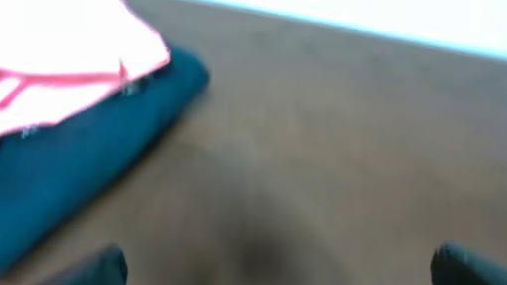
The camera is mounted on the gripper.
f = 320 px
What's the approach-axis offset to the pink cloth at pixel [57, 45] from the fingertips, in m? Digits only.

0.166

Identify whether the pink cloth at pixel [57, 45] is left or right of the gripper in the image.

left

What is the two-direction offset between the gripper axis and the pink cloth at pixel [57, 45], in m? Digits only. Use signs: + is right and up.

[-0.159, 0.037]

